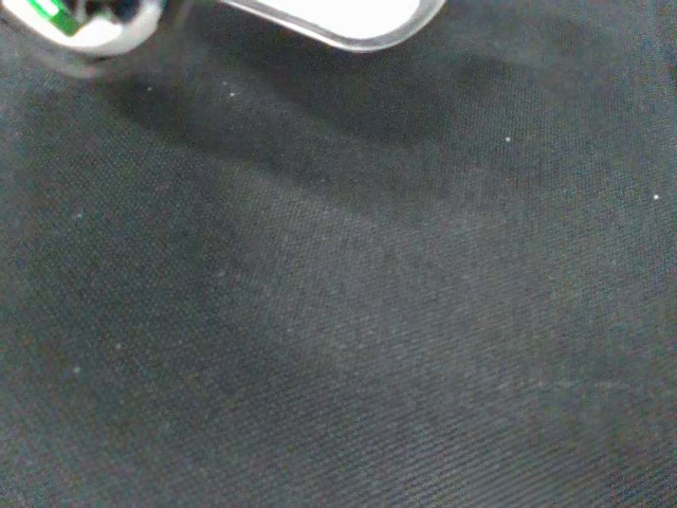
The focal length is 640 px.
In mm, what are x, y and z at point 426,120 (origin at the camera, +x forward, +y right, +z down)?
(127, 17, -26)

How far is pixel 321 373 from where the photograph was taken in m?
0.09

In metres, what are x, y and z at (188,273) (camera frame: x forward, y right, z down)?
(0.098, -0.023, 0.003)

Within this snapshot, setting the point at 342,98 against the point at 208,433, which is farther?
the point at 342,98

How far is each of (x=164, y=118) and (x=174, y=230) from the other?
0.082 ft

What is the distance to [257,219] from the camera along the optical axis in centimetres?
10.6

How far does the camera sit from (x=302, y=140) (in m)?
0.12

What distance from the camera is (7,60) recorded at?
0.12 metres

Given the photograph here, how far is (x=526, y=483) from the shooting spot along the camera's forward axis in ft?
0.28

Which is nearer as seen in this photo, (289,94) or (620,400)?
(620,400)

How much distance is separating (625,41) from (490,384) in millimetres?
101

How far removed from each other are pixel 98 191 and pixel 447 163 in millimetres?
61

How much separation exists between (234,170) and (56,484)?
0.183 feet

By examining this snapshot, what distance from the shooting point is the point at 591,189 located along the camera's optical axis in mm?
122

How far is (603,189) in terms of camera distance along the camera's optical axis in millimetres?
123

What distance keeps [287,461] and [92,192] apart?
0.05 m

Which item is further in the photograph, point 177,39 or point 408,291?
point 177,39

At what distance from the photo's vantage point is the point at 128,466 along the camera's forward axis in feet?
0.26

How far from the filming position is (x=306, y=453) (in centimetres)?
8.5

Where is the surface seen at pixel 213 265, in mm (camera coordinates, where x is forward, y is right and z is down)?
(99, -20, 2)

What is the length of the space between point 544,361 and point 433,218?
0.03 metres
